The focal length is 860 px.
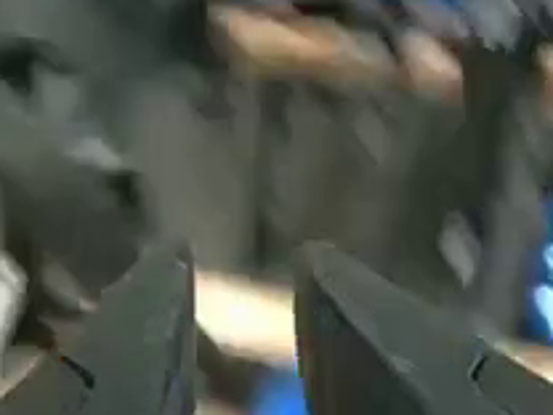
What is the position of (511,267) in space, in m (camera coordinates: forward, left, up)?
(1.914, -0.491, -0.121)

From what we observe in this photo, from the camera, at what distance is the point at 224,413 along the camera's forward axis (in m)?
0.806

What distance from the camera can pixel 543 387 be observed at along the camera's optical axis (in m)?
0.072

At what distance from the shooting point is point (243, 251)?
1.958 metres

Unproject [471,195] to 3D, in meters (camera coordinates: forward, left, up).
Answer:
(0.716, -0.154, 0.011)

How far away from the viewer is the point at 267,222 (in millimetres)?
1913

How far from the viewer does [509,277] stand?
191.8 cm

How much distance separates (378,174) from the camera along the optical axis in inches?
98.34

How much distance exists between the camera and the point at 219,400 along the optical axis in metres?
0.803

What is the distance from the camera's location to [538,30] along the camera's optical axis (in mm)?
635

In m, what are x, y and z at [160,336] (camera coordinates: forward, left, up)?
(0.079, 0.011, -0.011)

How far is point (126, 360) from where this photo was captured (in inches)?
2.91
